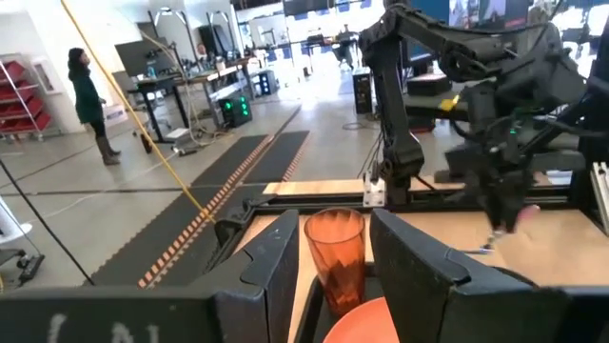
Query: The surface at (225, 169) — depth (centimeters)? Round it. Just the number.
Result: 342
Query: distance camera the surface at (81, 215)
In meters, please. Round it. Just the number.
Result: 2.94
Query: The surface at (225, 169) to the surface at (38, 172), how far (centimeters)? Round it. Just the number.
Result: 307
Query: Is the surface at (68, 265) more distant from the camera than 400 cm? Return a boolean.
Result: False
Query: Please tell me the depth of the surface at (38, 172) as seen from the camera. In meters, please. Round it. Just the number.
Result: 4.35
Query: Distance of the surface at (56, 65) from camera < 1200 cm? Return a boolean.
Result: True
